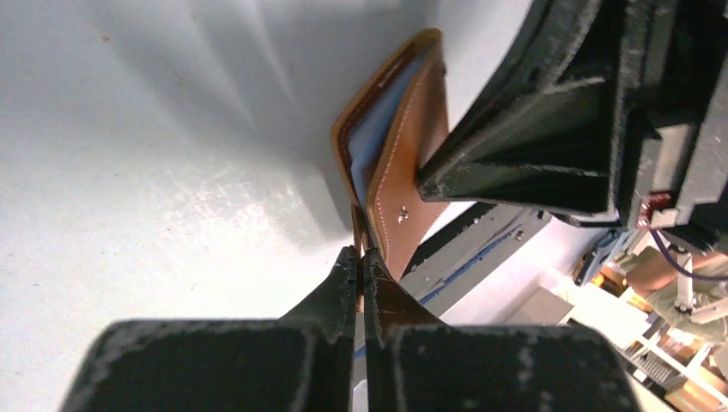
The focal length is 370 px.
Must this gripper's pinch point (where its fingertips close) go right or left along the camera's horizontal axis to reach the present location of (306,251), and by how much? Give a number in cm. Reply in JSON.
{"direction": "left", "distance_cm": 2.9}

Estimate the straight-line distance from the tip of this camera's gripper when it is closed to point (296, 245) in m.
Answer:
0.04

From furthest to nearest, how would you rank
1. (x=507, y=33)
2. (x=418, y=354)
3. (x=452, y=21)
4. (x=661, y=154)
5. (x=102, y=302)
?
(x=507, y=33) → (x=452, y=21) → (x=102, y=302) → (x=661, y=154) → (x=418, y=354)

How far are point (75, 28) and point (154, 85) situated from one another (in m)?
0.02

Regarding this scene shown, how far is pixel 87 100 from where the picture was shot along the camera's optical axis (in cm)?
9.5

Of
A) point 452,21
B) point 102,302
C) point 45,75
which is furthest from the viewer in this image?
point 452,21

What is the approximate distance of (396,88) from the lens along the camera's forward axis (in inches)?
5.88

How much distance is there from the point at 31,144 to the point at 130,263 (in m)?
0.05

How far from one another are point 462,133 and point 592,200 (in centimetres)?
5.7

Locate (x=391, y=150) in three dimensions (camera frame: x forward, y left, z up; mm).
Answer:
(147, -10, 22)

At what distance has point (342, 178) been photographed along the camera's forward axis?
6.79 inches

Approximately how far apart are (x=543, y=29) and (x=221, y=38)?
9.7 cm

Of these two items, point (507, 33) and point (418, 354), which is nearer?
point (418, 354)

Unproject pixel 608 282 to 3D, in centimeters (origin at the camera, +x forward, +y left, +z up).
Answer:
(379.5, -250.2, -79.1)

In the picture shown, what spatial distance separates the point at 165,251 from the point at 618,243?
0.83 meters

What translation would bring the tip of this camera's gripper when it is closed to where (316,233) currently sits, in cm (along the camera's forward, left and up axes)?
(3.5, 2.3, 0.5)

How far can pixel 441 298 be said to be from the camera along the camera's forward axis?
341mm

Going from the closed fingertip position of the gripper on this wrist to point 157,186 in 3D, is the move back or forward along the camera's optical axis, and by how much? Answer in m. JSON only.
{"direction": "back", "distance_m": 0.030}

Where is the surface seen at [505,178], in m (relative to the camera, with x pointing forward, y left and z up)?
(0.160, -0.060, 0.012)

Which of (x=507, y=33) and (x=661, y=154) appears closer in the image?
(x=661, y=154)

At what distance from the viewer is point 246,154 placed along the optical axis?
133 millimetres

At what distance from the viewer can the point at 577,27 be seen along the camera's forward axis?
0.09 metres

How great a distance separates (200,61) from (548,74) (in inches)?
4.01

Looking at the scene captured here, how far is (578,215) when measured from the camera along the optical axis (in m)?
0.15

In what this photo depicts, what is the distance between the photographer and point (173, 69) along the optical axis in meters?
0.10

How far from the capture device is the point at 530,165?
5.66 inches

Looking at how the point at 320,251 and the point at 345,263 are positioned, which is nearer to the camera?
the point at 345,263
